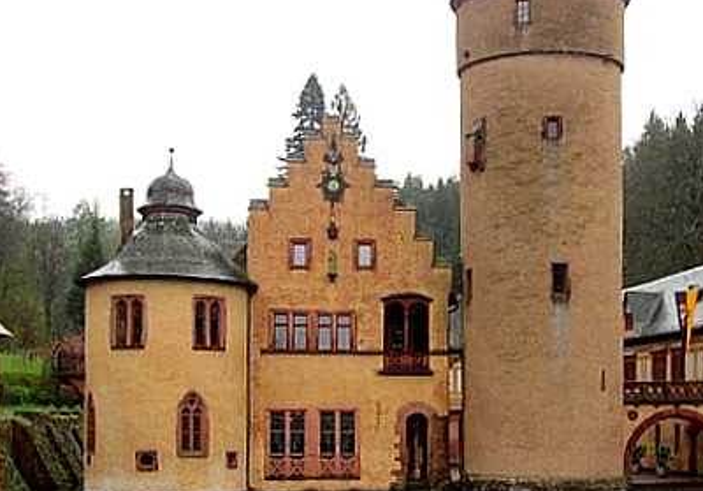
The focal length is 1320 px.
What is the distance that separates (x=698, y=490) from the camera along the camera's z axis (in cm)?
3600

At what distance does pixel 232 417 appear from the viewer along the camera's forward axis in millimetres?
33792

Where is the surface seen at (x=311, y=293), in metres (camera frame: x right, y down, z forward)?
(-1.04, 1.26, 34.93)

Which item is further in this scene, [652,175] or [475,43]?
[652,175]

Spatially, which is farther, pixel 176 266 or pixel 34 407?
pixel 34 407

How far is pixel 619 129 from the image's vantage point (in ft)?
111

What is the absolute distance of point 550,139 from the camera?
110ft

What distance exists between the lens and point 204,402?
33258mm

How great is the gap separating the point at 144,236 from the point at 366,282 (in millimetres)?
5874

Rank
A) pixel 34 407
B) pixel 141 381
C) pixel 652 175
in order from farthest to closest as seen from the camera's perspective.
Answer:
pixel 652 175 → pixel 34 407 → pixel 141 381

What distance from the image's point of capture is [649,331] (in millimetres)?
43448

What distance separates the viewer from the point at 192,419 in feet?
109

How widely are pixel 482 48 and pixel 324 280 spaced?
734 centimetres

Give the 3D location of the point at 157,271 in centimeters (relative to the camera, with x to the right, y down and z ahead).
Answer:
(-484, 67, 3322)

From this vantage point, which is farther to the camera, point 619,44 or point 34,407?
point 34,407

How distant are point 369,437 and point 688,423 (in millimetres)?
12332

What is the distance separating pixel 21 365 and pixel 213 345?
70.9 feet

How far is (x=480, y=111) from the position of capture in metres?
34.4

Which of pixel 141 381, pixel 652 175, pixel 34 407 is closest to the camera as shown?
pixel 141 381

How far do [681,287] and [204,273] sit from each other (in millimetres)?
17899

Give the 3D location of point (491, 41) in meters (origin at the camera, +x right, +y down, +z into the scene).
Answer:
(3.62, -5.25, 34.20)

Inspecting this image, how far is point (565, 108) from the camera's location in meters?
33.6

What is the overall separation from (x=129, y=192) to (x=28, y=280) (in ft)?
71.2
